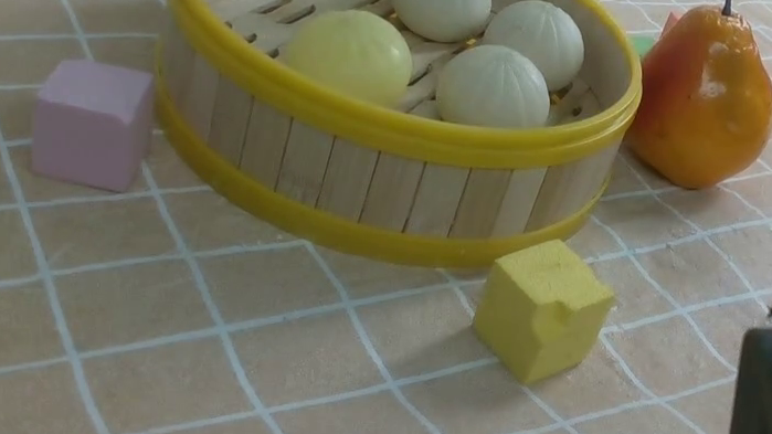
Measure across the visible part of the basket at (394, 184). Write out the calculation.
True span ≈ 19.7 cm
Opposite edges: (170, 12), (614, 160)
Span in pixels = sqrt((614 - 170)^2 + (160 - 12)^2) = 468 px
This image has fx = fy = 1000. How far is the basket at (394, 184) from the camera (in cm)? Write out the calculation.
Distance from the camera = focal length * true span / span in pixels = 1000 * 19.7 / 468 = 42.1 cm
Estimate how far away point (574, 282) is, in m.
0.370
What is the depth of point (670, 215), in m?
0.495
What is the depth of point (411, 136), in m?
0.369
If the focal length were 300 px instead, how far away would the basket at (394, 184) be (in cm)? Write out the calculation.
Distance from the camera = focal length * true span / span in pixels = 300 * 19.7 / 468 = 12.6 cm
